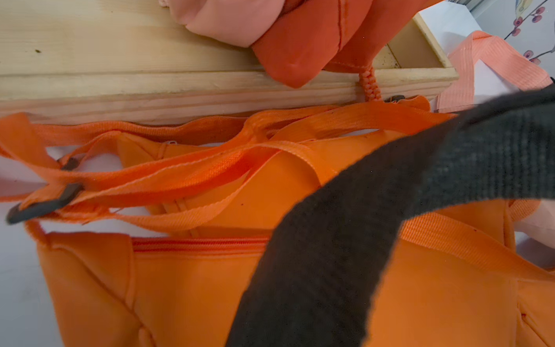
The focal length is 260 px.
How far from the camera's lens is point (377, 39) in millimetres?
172

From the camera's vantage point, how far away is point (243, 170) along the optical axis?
0.484 feet

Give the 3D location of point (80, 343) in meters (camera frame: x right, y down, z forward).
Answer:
(-0.075, 0.060, 0.099)

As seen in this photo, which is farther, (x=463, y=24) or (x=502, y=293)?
(x=463, y=24)

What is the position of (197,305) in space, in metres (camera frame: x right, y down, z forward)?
(-0.037, 0.057, 0.124)

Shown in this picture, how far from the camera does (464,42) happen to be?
0.426 m

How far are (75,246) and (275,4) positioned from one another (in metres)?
0.136

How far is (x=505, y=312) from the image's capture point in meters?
0.197

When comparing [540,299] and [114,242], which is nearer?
[114,242]

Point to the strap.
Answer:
(335, 252)

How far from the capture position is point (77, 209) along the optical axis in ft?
0.325

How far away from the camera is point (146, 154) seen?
0.538 feet

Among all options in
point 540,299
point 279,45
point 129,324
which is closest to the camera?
point 129,324

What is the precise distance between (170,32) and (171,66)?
0.126ft

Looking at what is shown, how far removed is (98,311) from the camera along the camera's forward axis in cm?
9.9

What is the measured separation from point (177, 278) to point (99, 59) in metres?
0.184

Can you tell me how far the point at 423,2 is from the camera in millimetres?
159

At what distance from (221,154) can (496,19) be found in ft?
2.327
